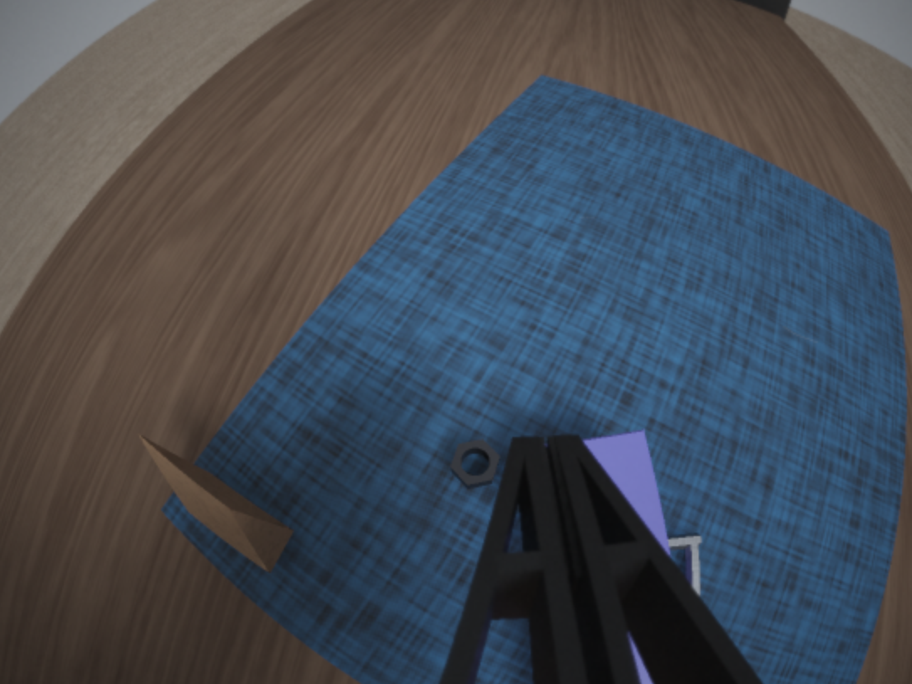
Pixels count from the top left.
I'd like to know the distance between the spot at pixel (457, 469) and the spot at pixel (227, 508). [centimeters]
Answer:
8 cm
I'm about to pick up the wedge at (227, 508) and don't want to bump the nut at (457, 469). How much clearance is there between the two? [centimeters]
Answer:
7 cm
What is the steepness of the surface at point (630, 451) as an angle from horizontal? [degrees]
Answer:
0 deg
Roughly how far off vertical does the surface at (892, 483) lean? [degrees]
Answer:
89 deg
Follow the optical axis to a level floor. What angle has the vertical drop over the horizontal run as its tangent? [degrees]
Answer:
61 deg
